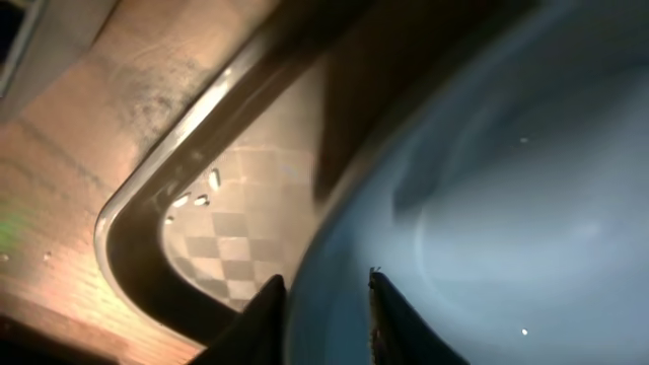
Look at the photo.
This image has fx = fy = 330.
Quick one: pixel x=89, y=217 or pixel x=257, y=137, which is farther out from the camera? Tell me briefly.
My answer is pixel x=89, y=217.
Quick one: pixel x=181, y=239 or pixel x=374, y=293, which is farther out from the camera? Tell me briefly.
My answer is pixel x=181, y=239.
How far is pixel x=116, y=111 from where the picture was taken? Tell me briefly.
About 9.6 cm.
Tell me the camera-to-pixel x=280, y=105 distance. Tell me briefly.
I'd say 9.4 cm.
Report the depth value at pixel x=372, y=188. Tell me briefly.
Pixel x=372, y=188 sits about 9.8 cm away.
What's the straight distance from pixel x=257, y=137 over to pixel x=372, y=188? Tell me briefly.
About 3.8 cm.
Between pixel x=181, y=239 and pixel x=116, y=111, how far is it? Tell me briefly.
About 5.2 cm apart.
